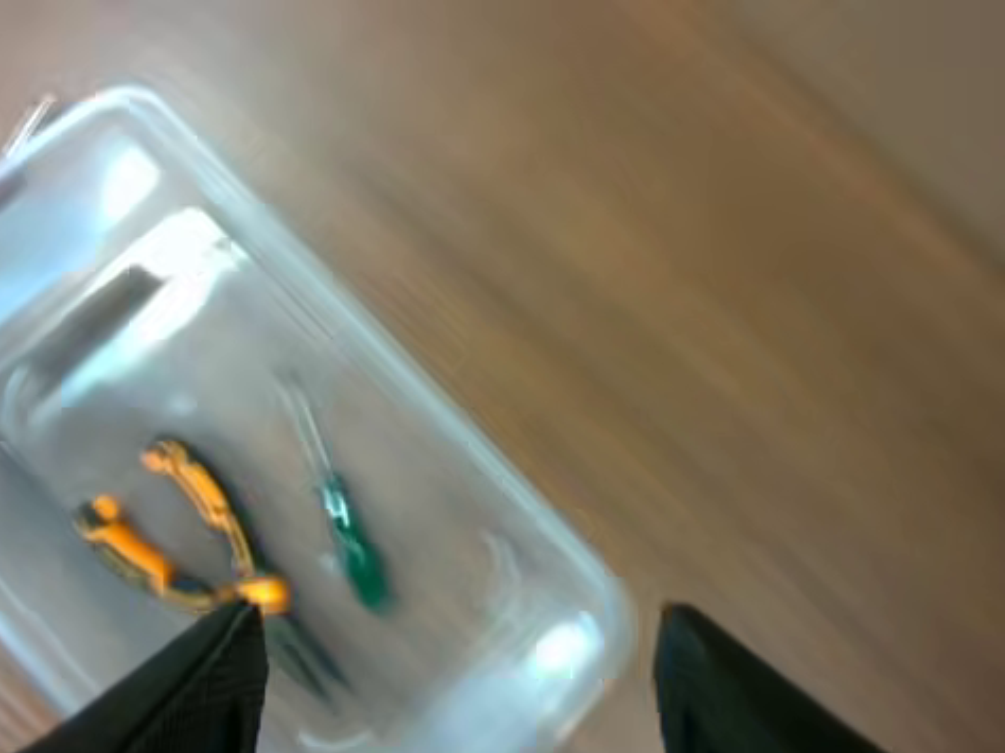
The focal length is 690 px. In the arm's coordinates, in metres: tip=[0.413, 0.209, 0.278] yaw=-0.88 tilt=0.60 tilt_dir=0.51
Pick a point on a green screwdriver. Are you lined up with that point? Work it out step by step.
Green screwdriver: pixel (357, 552)
Going straight down, the gripper lands at: (399, 525)
Offset right in the image ~ -0.022 m
Offset up in the image ~ -0.014 m
Image right, in the arm's axes = (cos(yaw), sin(yaw)) = (cos(-0.88), sin(-0.88)) = (0.637, -0.771)
Image up, in the arm's axes = (-sin(yaw), cos(yaw)) = (0.771, 0.637)
Move = offset right * image right + offset up * image up = -0.022 * (0.637, -0.771) + (-0.014) * (0.771, 0.637) = (-0.025, 0.008) m
Goal = tip + move = (0.413, 0.209) + (-0.025, 0.008) = (0.388, 0.217) m
Distance to move = sqrt((-0.025)**2 + 0.008**2) = 0.026 m
Lined up (within 0.02 m)? 0.026 >= 0.02, so no
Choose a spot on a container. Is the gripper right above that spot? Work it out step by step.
Container: pixel (94, 310)
Going straight down, the gripper lands at: (399, 525)
Offset right in the image ~ -0.172 m
Offset up in the image ~ 0.118 m
Image right, in the arm's axes = (cos(yaw), sin(yaw)) = (cos(-0.88), sin(-0.88)) = (0.637, -0.771)
Image up, in the arm's axes = (-sin(yaw), cos(yaw)) = (0.771, 0.637)
Move = offset right * image right + offset up * image up = -0.172 * (0.637, -0.771) + 0.118 * (0.771, 0.637) = (-0.019, 0.208) m
Goal = tip + move = (0.413, 0.209) + (-0.019, 0.208) = (0.394, 0.417) m
Distance to move = sqrt((-0.019)**2 + 0.208**2) = 0.209 m
Lined up (within 0.02 m)? 0.209 >= 0.02, so no
